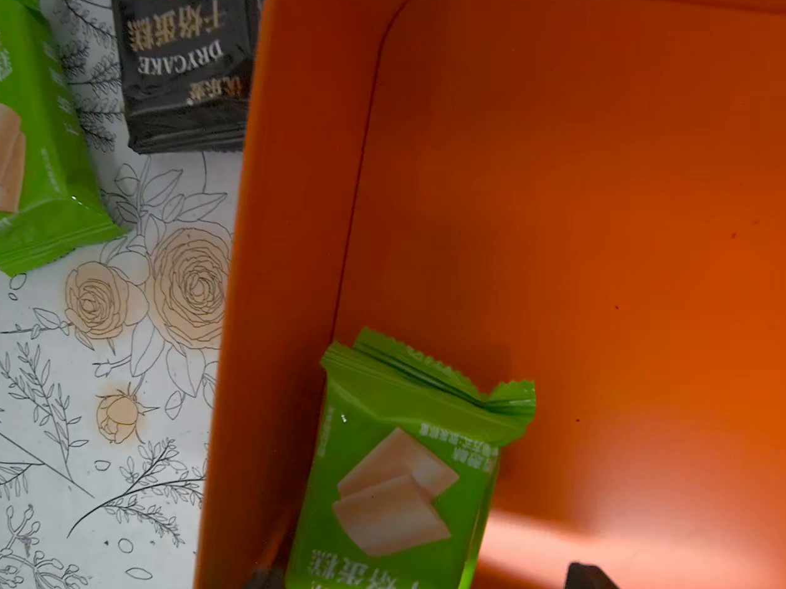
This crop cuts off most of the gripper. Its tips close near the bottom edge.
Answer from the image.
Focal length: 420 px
What is the forward (approach-axis) distance from the jaw tips to the green cookie packet at [413, 434] in mm? A rough figure will do.
Close to 19 mm.
The gripper needs to line up with the black cookie packet at [189, 16]; what side-to-side move does that take in mm? A rough figure will do.
65 mm left, more or less.
Along the approach vector, what's the offset from the TCP to the black cookie packet at [189, 16] in mm? A rough figure will do.
Something like 83 mm.
Where does the green cookie packet at [413, 434] lie vertically with respect to the gripper's line of approach, according to the wrist camera in mm? A rough figure will do.
It's 25 mm up.
